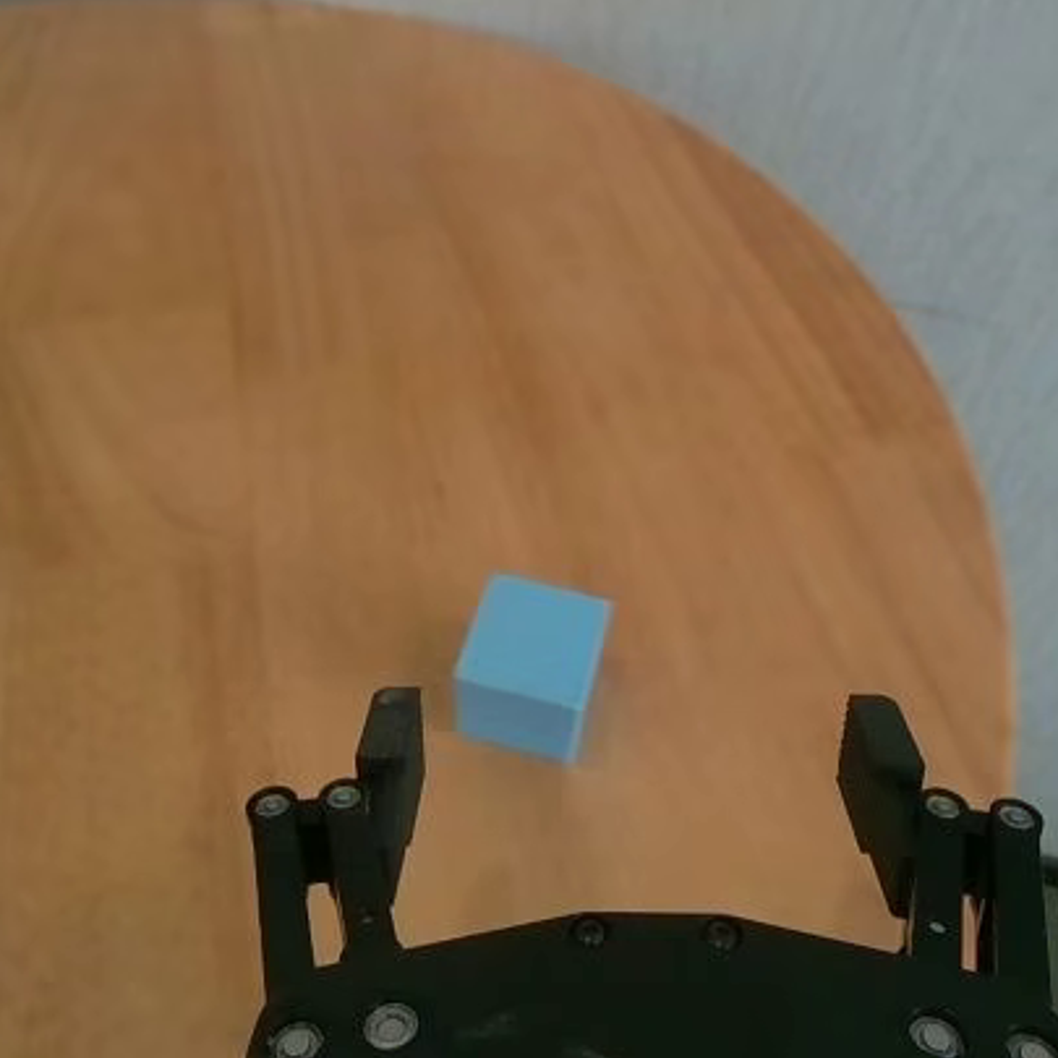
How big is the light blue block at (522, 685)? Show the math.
Physical span ≈ 4.0 cm
Endpoints: (508, 745), (548, 585)
Apparent span = √((548 - 508)² + (745 - 585)²) = 165 px
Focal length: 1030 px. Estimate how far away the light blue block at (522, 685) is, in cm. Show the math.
Depth = focal length × physical span / apparent span = 1030 × 4.0 / 165 = 25.0 cm
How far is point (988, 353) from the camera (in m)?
0.580
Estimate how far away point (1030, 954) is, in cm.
11.9
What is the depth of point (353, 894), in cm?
12.3
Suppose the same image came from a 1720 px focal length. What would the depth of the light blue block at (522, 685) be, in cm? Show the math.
Depth = focal length × physical span / apparent span = 1720 × 4.0 / 165 = 41.7 cm
